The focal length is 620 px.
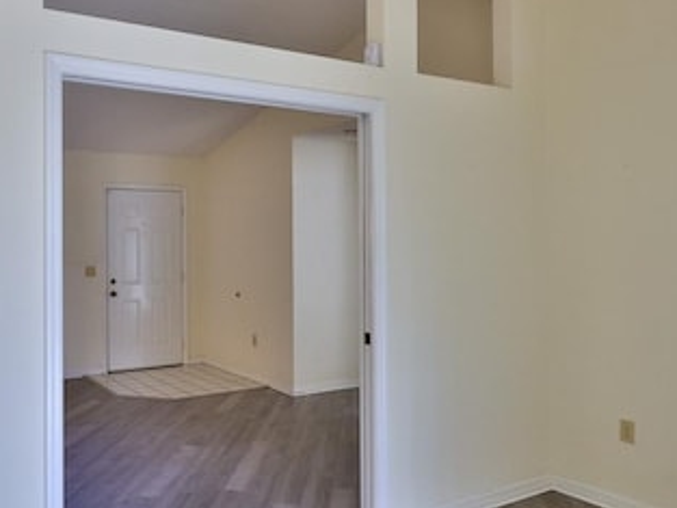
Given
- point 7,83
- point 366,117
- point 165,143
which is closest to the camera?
point 7,83

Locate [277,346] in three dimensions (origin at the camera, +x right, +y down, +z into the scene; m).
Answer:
(-0.61, 0.88, 5.98)

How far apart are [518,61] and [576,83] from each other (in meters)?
0.33

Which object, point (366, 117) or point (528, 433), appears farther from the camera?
point (528, 433)

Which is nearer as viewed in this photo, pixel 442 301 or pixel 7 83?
pixel 7 83

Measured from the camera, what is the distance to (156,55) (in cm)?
232

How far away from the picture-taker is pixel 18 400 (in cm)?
199

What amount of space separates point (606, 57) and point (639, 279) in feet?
3.90

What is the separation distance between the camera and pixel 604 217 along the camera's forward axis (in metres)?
3.67

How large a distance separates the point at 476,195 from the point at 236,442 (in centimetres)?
236

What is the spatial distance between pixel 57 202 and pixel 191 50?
0.83 m

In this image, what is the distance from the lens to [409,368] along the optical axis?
323 centimetres

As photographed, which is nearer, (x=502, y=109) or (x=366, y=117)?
(x=366, y=117)

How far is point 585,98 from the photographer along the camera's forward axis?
3.73 metres

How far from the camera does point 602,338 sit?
3.70 metres

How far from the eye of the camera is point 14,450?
1983mm

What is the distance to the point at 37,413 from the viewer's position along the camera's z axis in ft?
6.66

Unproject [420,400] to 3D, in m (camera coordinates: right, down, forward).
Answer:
(0.38, 0.73, 3.27)

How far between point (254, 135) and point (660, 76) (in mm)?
3708

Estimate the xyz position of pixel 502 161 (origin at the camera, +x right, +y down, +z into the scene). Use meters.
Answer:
(0.86, -0.52, 3.66)

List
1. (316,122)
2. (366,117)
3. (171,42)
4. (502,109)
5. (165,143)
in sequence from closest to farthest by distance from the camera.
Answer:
(171,42) < (366,117) < (502,109) < (316,122) < (165,143)

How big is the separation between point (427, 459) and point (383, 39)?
209cm

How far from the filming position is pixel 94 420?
4.73m
